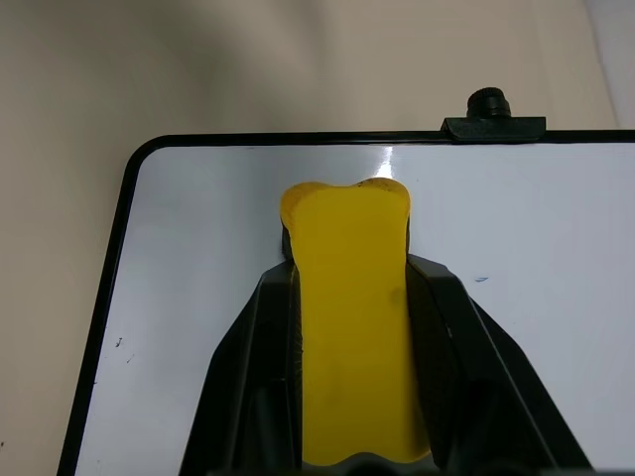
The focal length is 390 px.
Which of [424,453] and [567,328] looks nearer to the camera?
[424,453]

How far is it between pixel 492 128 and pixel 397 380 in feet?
0.320

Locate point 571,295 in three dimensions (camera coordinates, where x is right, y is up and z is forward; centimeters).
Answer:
(8.0, -1.8, 11.9)

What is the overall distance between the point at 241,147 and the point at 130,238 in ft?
0.159

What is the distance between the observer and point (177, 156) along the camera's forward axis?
138 millimetres

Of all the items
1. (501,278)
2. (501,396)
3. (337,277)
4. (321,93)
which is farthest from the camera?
(321,93)

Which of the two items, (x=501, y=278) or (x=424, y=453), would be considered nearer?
(x=424, y=453)

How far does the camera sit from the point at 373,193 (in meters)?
0.098

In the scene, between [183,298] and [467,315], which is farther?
[183,298]

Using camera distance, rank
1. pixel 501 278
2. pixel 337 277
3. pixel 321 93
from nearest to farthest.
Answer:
1. pixel 337 277
2. pixel 501 278
3. pixel 321 93

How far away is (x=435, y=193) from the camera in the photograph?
0.133m

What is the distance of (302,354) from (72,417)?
77 millimetres

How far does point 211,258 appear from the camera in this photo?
0.126 meters

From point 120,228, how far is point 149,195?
0.014 metres

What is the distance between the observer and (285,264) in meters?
0.096

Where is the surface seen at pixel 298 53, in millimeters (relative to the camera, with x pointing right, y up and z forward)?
(-7, 96, 201)

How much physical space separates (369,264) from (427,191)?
5.3 centimetres

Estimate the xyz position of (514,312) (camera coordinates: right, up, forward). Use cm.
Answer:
(6.1, -2.3, 11.8)

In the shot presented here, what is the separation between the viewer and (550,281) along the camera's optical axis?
121mm

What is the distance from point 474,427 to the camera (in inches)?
2.52

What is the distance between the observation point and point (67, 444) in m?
0.109

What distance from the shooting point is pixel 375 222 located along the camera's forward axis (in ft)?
0.316

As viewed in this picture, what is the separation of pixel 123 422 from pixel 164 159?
0.085 m
